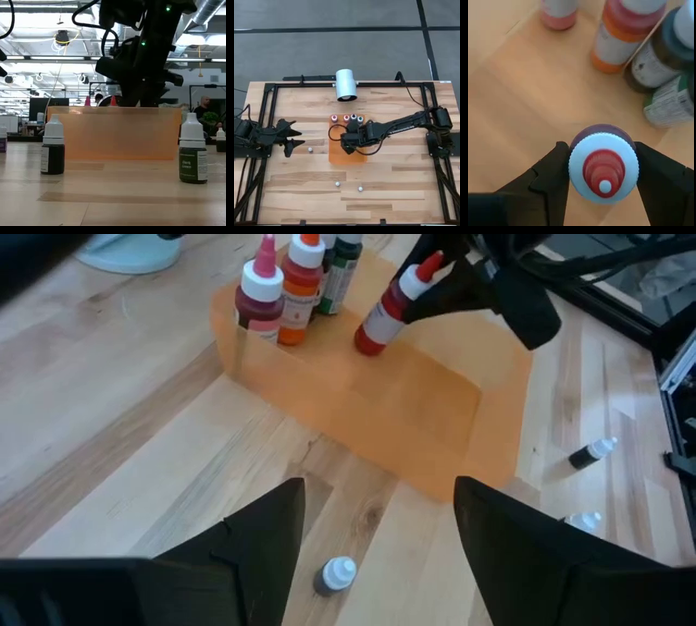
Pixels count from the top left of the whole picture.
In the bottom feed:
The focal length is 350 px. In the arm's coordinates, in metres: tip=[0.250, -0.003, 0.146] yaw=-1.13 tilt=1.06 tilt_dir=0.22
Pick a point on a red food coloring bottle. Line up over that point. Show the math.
Red food coloring bottle: pixel (380, 324)
Going straight down, the gripper lands at: (282, 603)
Offset right in the picture ~ 0.052 m
Offset up in the picture ~ 0.234 m
Picture right, in the arm's axes = (cos(yaw), sin(yaw)) = (cos(-1.13), sin(-1.13)) = (0.427, -0.904)
Picture up, in the arm's axes = (-sin(yaw), cos(yaw)) = (0.904, 0.427)
Move = offset right * picture right + offset up * picture up = 0.052 * (0.427, -0.904) + 0.234 * (0.904, 0.427) = (0.234, 0.053) m
Goal = tip + move = (0.250, -0.003) + (0.234, 0.053) = (0.484, 0.050) m
Length of the move = sqrt(0.234**2 + 0.053**2) = 0.240 m
Lined up to begin with (within 0.02 m)? 0.240 >= 0.02, so no
